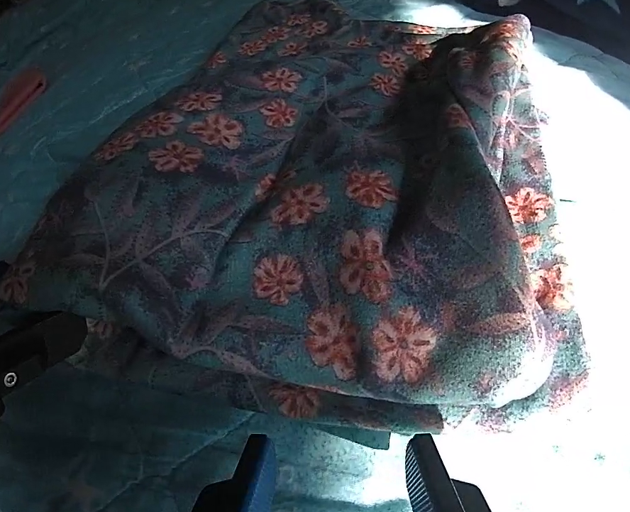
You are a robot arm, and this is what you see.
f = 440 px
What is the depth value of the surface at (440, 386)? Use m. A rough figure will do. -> approx. 0.10 m
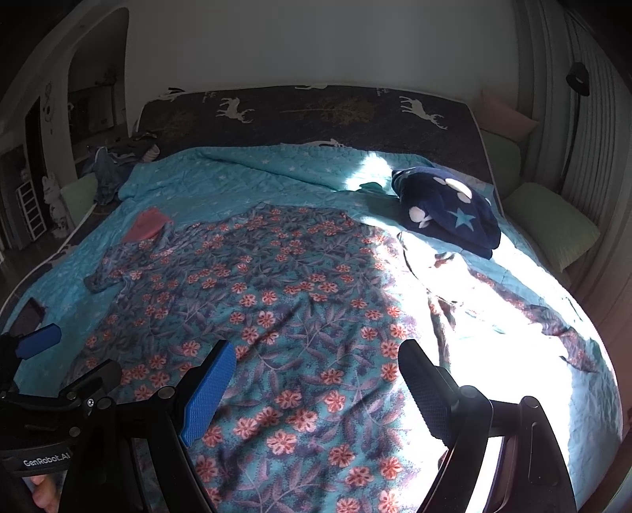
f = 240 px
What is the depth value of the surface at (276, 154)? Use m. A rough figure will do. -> approx. 0.83 m
